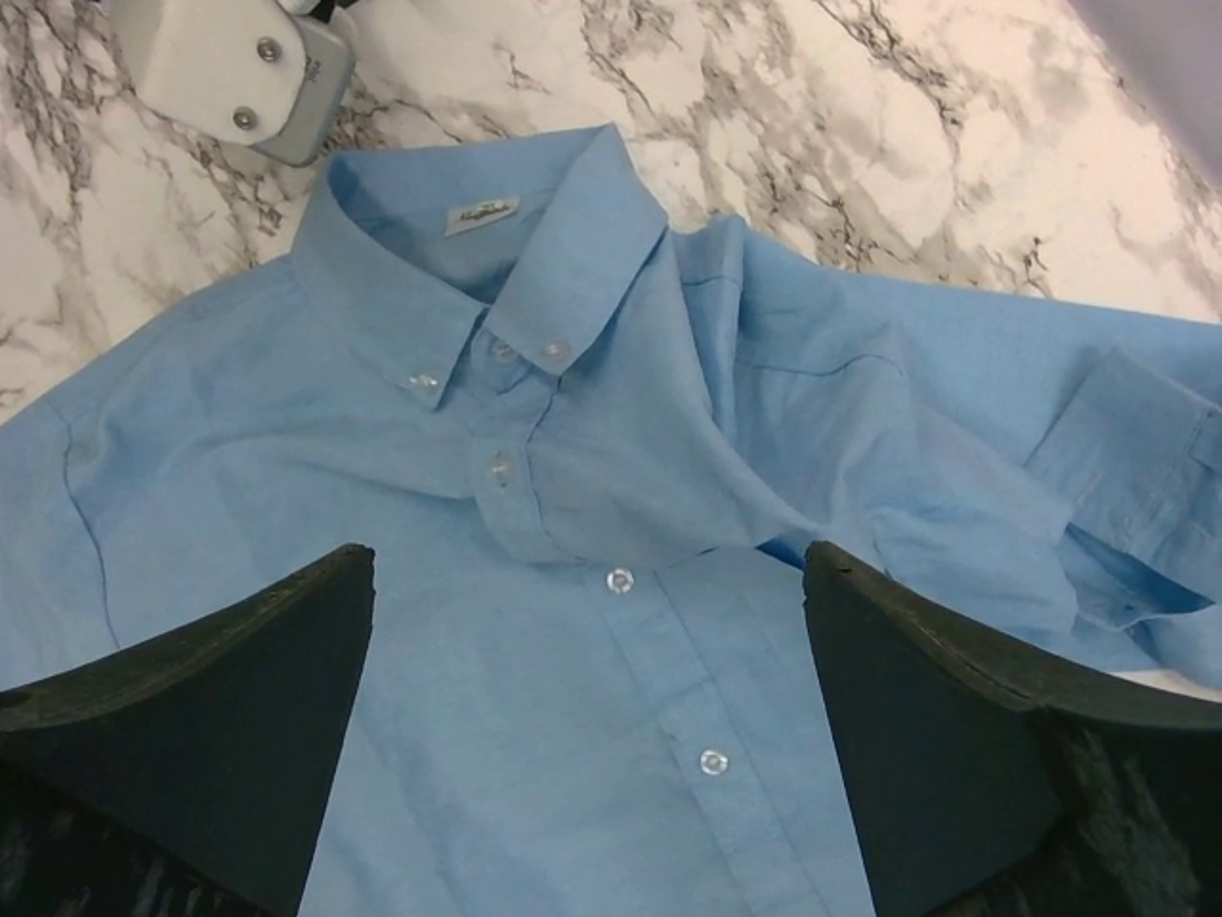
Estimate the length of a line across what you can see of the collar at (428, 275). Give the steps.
Physical size ≈ 14.5 cm
Edges: (305, 287), (647, 254)
Apparent size = √((647 - 305)² + (287 - 254)²) = 344 px
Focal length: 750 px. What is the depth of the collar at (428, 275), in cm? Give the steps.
Depth = focal length · physical size / apparent size = 750 · 14.5 / 344 = 31.6 cm
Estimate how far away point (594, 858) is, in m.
0.319
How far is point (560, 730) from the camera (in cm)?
32.1
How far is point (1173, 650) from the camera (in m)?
0.313
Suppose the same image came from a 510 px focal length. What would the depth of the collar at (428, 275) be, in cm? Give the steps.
Depth = focal length · physical size / apparent size = 510 · 14.5 / 344 = 21.5 cm
